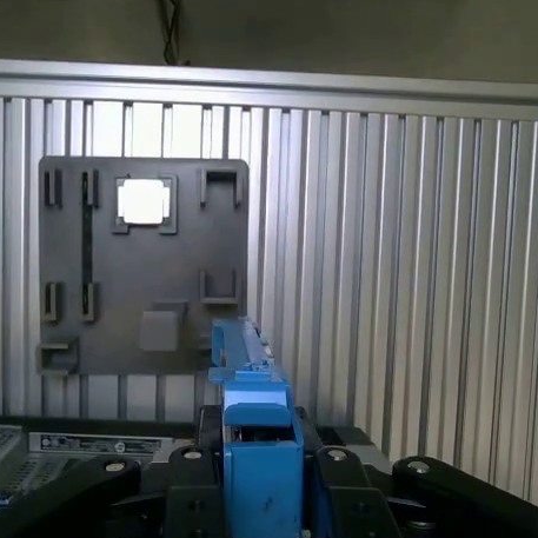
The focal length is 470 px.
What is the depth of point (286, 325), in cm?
47.5
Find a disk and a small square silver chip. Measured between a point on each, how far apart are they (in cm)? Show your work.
Disk: pixel (259, 473), depth ≈ 10.9 cm
Small square silver chip: pixel (143, 203), depth ≈ 44.2 cm
Gap in the image plane ≈ 14.4 cm
Depth gap = 44.2 - 10.9 = 33.3 cm
Total distance = sqrt(gap in the image plane^2 + depth gap^2) = sqrt(14.4^2 + 33.3^2) = 36.3 cm
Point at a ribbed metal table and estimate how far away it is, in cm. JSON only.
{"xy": [431, 286], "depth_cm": 48.1}
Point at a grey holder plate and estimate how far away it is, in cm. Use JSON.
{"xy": [143, 333], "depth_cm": 32.8}
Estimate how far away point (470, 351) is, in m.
0.48
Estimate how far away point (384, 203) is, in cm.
47.3
